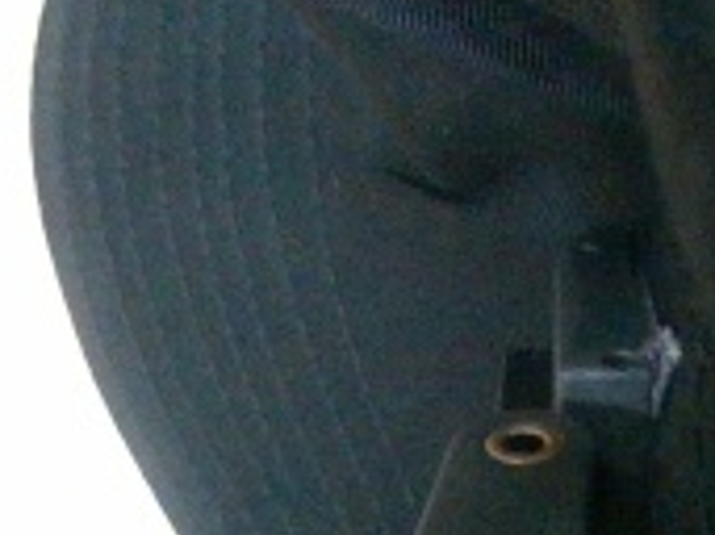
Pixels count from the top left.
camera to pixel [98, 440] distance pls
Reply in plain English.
Pixel [98, 440] has a depth from the camera of 195 mm.

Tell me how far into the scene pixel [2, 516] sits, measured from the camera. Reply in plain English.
The estimated depth of pixel [2, 516] from the camera is 197 mm.

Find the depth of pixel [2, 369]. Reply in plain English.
Pixel [2, 369] is at a depth of 198 mm.

